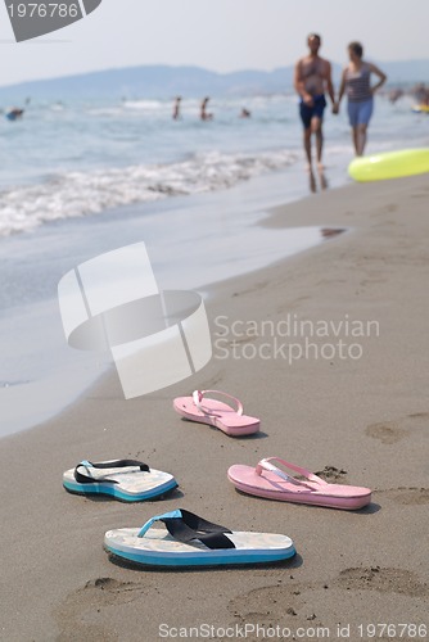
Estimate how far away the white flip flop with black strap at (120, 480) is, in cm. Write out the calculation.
Endpoints: (62, 480), (176, 480)
Physical size ~ 37.6 cm
Size in pixels = 176 - 62 = 114 px
Focal length ~ 880 px
Distance from the camera = focal length * physical size / size in pixels = 880 * 37.6 / 114 = 290.2 cm
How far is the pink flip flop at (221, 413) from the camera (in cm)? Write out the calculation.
Endpoints: (175, 398), (259, 430)
Physical size ~ 35.7 cm
Size in pixels = sqrt((259 - 175)**2 + (430 - 398)**2) = 90 px
Distance from the camera = focal length * physical size / size in pixels = 880 * 35.7 / 90 = 349.1 cm
